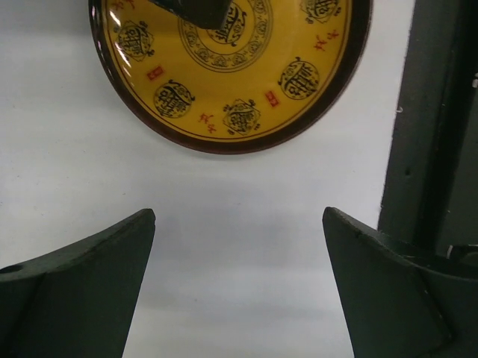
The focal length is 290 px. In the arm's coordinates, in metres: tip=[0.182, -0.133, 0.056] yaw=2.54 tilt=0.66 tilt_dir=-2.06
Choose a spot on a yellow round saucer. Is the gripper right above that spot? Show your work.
Yellow round saucer: pixel (237, 89)
Going straight down, the gripper lands at: (245, 189)
Error right in the image ≈ -0.004 m
Error up in the image ≈ 0.065 m
Image right, in the arm's axes = (cos(yaw), sin(yaw)) = (cos(2.54), sin(2.54)) = (-0.824, 0.566)
Image up, in the arm's axes = (-sin(yaw), cos(yaw)) = (-0.566, -0.824)
Move = error right × image right + error up × image up = -0.004 × (-0.824, 0.566) + 0.065 × (-0.566, -0.824) = (-0.033, -0.056) m
New position = tip + move = (0.182, -0.133) + (-0.033, -0.056) = (0.149, -0.189) m
Length of the move = √((-0.033)² + (-0.056)²) = 0.065 m
Lined up (within 0.02 m)? 0.065 ≥ 0.02, so no
